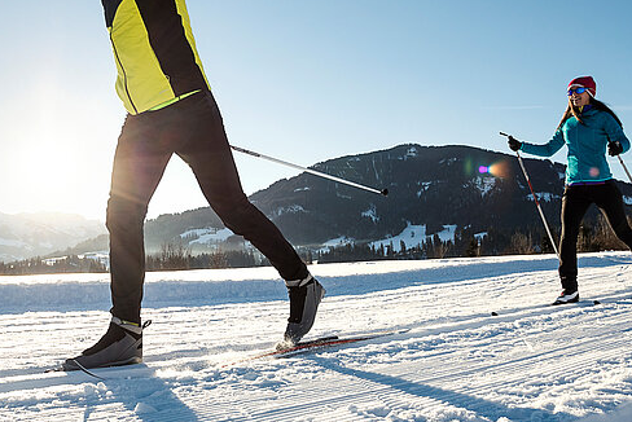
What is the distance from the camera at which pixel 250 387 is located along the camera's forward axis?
1947 millimetres

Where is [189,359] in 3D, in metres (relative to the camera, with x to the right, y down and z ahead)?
(-0.61, 0.69, 2.54)

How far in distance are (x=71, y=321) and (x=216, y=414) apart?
2.82m

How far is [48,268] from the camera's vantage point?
578 inches

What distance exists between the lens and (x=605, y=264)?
10.2 metres

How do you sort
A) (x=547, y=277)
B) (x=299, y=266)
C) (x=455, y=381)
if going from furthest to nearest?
(x=547, y=277) > (x=299, y=266) > (x=455, y=381)

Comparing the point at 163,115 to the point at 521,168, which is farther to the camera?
the point at 521,168

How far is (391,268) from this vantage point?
9.16 metres

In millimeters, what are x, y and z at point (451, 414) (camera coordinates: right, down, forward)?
(370, 569, 1622)

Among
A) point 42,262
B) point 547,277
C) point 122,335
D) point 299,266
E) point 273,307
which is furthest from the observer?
point 42,262

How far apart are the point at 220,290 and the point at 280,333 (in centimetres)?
330

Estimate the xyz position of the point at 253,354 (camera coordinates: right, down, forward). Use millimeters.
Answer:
(-321, 685, 2649)

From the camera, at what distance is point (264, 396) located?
1836 mm

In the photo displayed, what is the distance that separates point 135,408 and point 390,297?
14.9 ft

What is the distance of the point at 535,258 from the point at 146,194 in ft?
31.2

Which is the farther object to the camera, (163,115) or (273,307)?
(273,307)

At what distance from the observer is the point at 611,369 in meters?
2.11

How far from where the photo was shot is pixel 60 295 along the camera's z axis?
221 inches

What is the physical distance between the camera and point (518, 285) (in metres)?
6.75

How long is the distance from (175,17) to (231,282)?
455cm

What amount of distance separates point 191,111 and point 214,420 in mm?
1472

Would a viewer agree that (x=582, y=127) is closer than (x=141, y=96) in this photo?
No

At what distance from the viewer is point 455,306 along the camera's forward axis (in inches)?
182
